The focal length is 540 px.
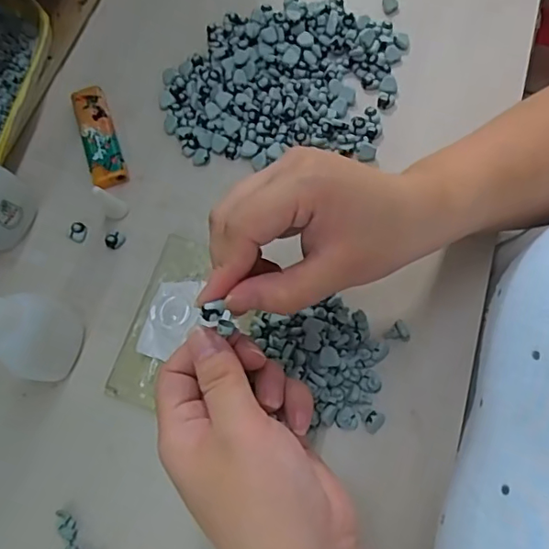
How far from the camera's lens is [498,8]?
1.383 ft

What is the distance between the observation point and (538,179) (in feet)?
0.929

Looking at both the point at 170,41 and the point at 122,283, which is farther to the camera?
the point at 170,41

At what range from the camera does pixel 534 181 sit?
0.283 meters

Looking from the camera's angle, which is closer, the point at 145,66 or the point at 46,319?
the point at 46,319

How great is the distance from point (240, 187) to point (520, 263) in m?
0.153

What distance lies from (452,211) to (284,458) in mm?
144

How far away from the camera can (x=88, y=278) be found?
13.74 inches

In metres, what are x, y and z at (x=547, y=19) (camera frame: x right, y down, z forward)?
(0.607, -0.566, 1.205)

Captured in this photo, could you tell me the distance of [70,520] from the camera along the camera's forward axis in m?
0.299

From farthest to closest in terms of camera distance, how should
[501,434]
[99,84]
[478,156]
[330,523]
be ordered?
[99,84]
[478,156]
[501,434]
[330,523]

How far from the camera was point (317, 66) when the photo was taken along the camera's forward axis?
1.301 ft

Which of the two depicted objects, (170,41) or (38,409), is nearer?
(38,409)

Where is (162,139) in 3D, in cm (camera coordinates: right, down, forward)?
(-8.0, -9.6, 38.4)

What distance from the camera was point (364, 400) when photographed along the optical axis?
1.028ft

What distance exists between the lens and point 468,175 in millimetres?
273

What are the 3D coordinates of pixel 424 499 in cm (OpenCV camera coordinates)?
(8.1, 12.1, 29.2)

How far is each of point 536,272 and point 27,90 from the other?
349 mm

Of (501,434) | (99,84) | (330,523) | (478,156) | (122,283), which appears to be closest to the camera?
(330,523)

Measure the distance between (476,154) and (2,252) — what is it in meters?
0.298

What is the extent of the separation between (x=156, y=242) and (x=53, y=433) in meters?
0.131

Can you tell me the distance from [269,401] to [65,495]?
0.472 feet

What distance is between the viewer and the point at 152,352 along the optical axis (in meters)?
0.321
